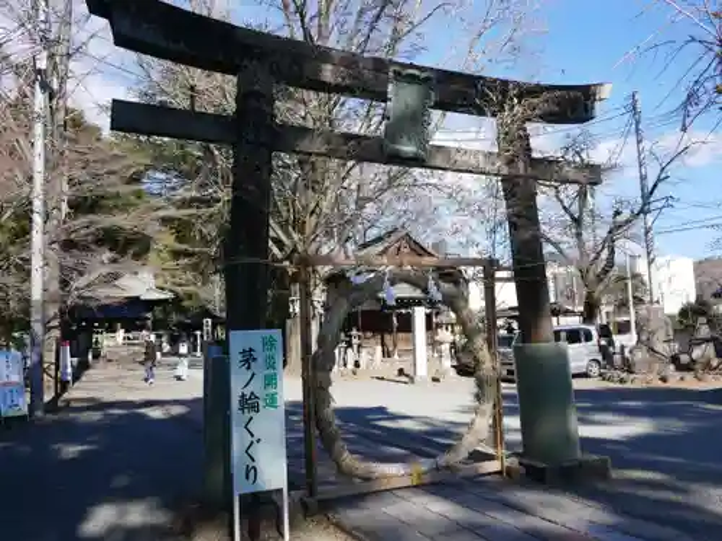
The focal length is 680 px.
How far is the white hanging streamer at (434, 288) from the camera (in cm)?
697.7
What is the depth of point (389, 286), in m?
6.633
